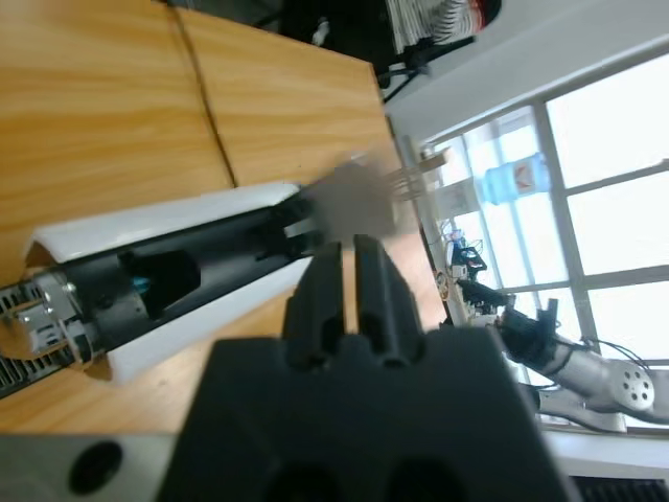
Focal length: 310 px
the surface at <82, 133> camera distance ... 336 mm.
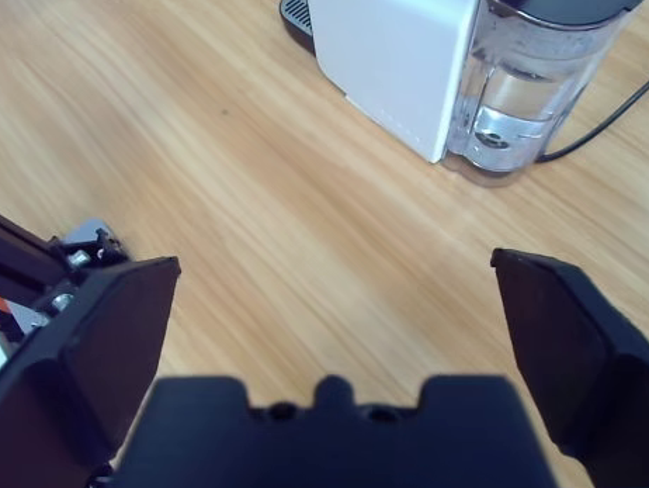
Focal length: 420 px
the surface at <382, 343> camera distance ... 335 mm.
